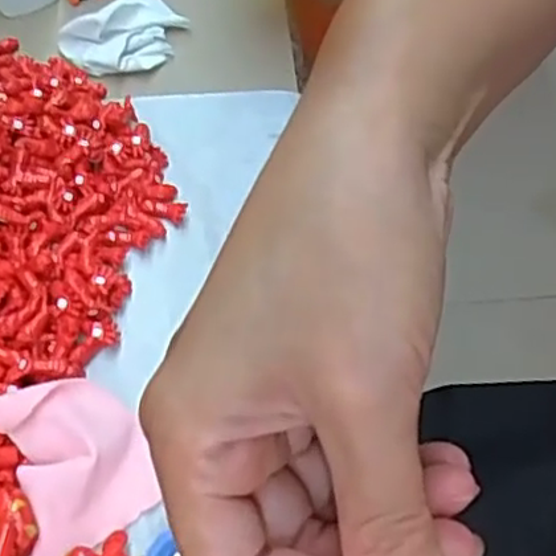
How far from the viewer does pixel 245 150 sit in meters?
0.365

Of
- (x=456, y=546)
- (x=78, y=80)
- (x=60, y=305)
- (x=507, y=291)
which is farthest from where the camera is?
(x=507, y=291)

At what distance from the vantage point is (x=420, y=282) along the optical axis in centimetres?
16.2

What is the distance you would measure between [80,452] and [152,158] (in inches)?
5.42

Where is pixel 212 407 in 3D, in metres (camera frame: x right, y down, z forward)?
(-0.013, 0.025, 0.164)

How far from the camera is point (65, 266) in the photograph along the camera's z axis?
1.049ft

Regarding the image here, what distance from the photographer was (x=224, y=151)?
36.6 centimetres

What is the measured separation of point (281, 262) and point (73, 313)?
165mm

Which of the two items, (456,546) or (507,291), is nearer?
(456,546)

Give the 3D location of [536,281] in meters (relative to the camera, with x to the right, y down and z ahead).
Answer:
(0.365, 0.001, 1.191)

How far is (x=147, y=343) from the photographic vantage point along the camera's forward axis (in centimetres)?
31.9

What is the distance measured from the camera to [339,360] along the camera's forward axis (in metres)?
0.158

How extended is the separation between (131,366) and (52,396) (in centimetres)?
3.9

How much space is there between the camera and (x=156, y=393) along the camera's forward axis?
173 mm

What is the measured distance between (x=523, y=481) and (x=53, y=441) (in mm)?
203

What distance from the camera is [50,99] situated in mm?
358

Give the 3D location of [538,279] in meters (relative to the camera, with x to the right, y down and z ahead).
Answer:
(0.367, -0.001, 1.189)

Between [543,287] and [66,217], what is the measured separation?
3.207ft

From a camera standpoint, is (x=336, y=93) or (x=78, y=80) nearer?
(x=336, y=93)

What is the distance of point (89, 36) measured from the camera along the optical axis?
0.398 meters

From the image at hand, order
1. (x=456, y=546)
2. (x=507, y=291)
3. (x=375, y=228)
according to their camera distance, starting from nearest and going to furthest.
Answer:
(x=375, y=228), (x=456, y=546), (x=507, y=291)

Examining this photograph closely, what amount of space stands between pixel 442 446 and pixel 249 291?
68 mm
